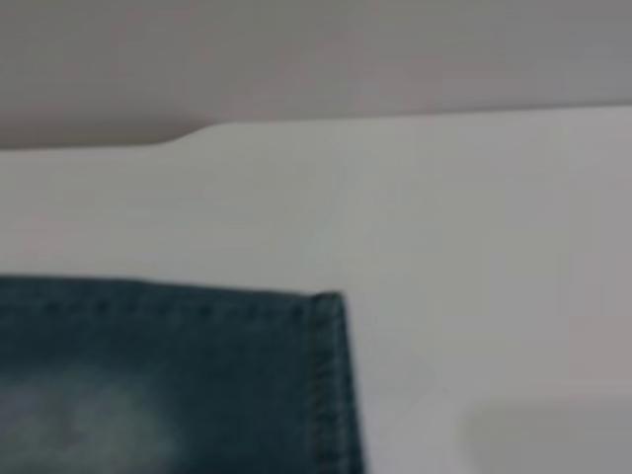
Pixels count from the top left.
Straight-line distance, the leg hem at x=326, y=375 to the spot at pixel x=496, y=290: 4.5 inches.
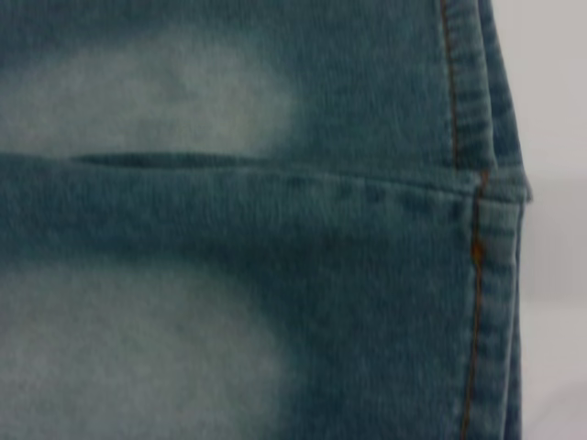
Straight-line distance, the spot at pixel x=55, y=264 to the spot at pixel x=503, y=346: 7.5 inches.
